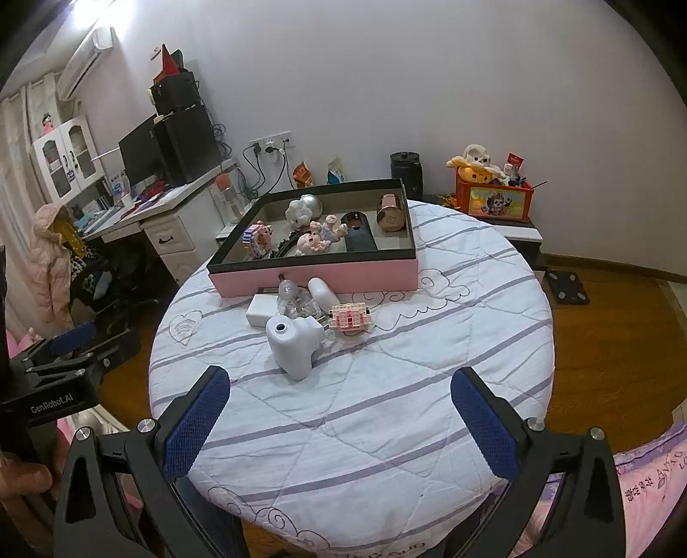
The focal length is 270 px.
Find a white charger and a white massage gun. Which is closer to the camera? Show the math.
White charger: at (262, 309), depth ~ 31.0 cm
White massage gun: at (294, 344), depth ~ 23.6 cm
Depths: 23.6 < 31.0
Answer: white massage gun
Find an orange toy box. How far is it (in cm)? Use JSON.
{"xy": [494, 202], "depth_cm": 90.1}
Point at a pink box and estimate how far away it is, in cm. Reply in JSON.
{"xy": [344, 275], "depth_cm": 31.6}
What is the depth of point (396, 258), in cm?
29.0
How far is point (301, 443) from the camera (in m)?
0.20
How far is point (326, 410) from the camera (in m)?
0.22
